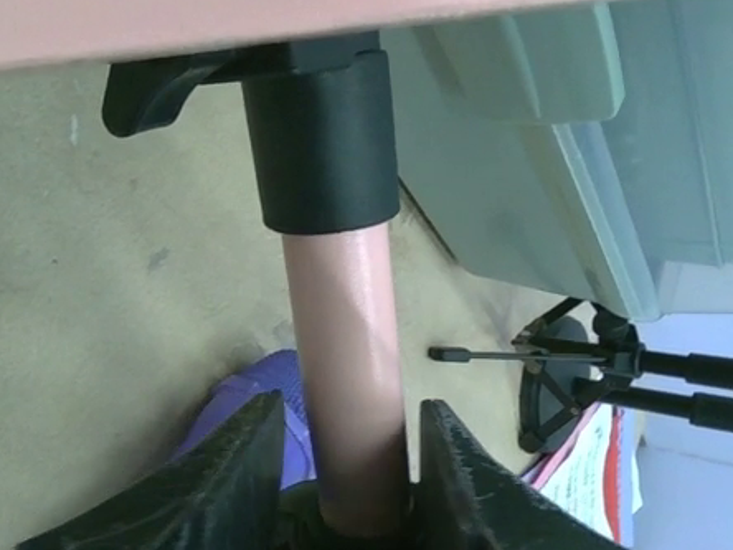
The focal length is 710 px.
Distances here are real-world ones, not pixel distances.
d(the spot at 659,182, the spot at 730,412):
0.256 m
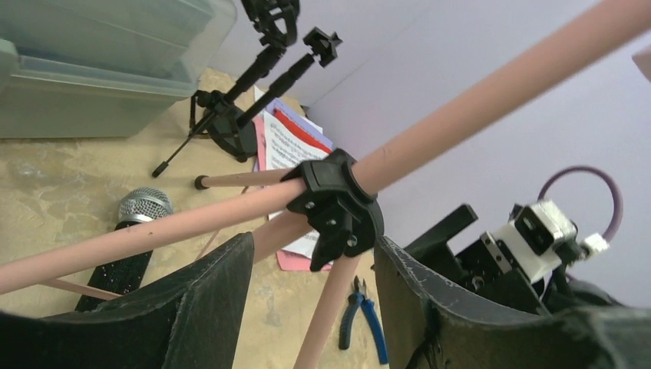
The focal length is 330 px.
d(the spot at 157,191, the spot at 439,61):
0.641 m
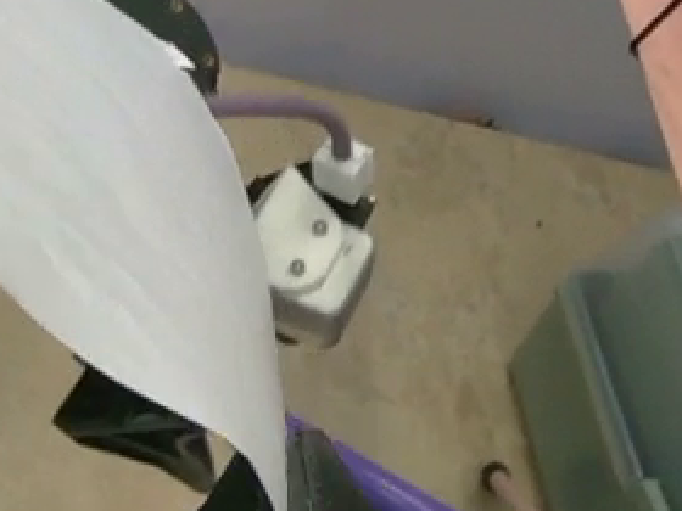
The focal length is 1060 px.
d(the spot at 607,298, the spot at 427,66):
0.316 m
